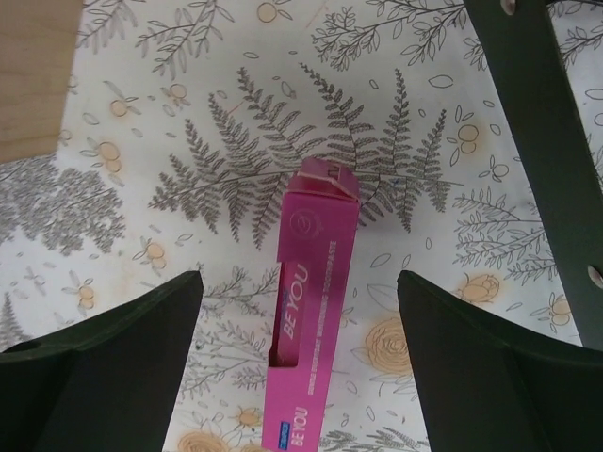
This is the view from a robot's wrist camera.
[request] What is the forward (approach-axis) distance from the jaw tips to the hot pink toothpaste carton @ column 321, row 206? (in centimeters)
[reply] 2.4 centimeters
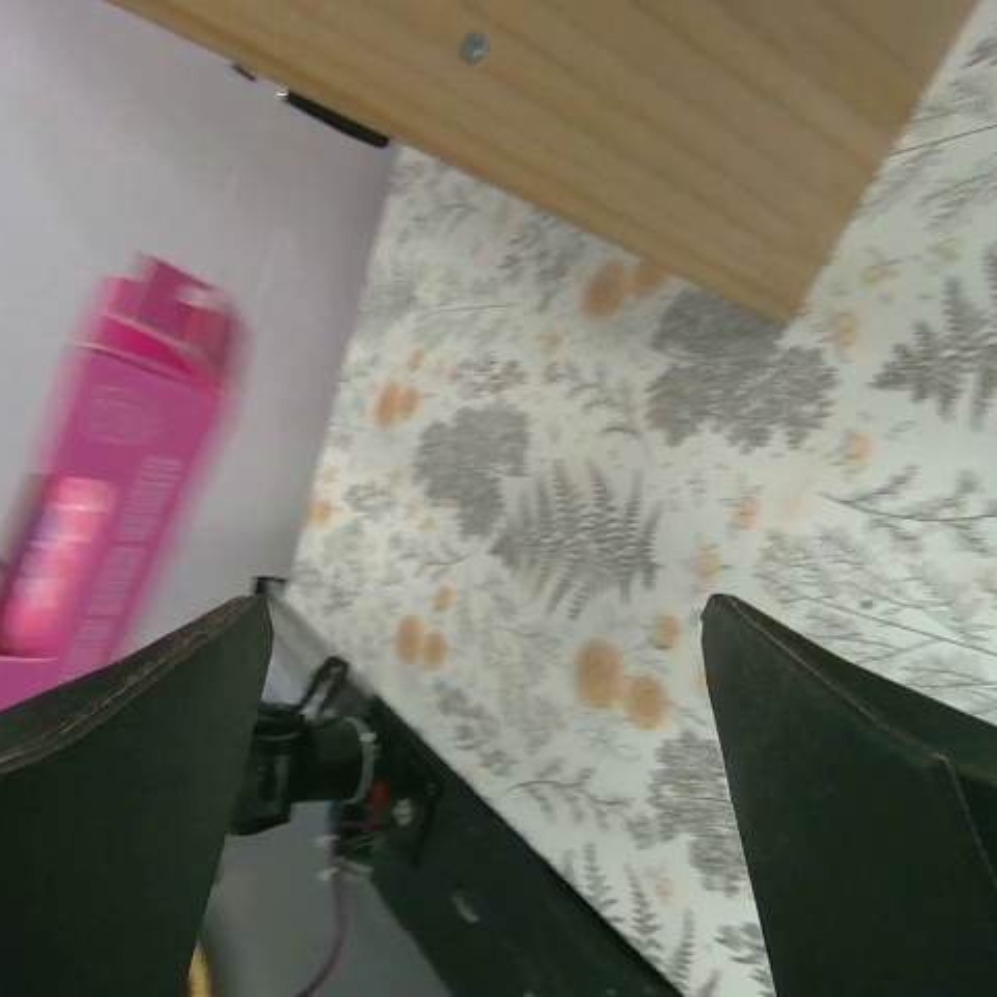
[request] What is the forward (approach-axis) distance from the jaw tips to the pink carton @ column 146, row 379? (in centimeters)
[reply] 4.5 centimeters
